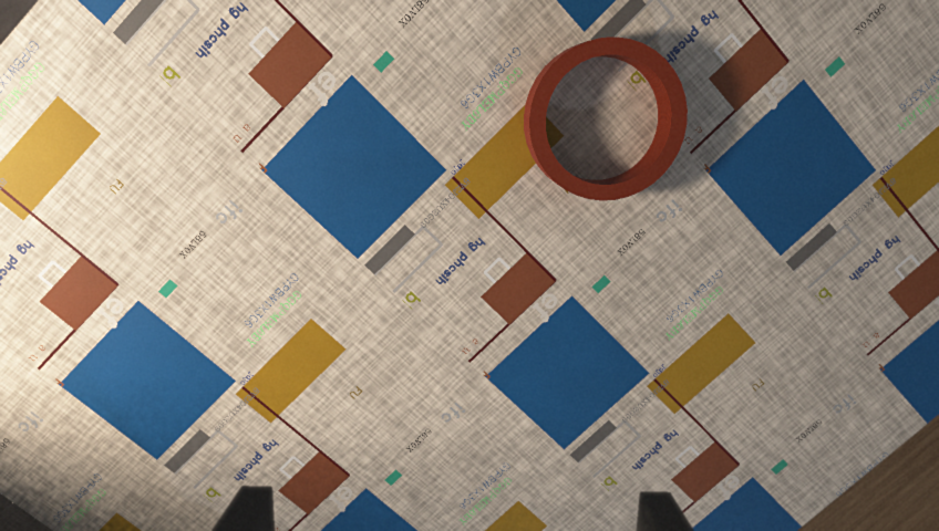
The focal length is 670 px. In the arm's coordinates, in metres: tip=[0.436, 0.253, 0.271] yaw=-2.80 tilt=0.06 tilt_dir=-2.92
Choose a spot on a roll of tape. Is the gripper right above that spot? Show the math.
Roll of tape: pixel (662, 137)
Going straight down, the gripper lands at: (434, 211)
Error right in the image ≈ 0.140 m
Error up in the image ≈ 0.050 m
Image right, in the arm's axes = (cos(yaw), sin(yaw)) = (cos(-2.80), sin(-2.80)) = (-0.942, -0.335)
Image up, in the arm's axes = (-sin(yaw), cos(yaw)) = (0.335, -0.942)
Move = error right × image right + error up × image up = 0.140 × (-0.942, -0.335) + 0.050 × (0.335, -0.942) = (-0.115, -0.094) m
Target = tip + move = (0.436, 0.253) + (-0.115, -0.094) = (0.321, 0.159) m
Distance to move = √((-0.115)² + (-0.094)²) = 0.149 m
Lined up (within 0.02 m)? 0.149 ≥ 0.02, so no
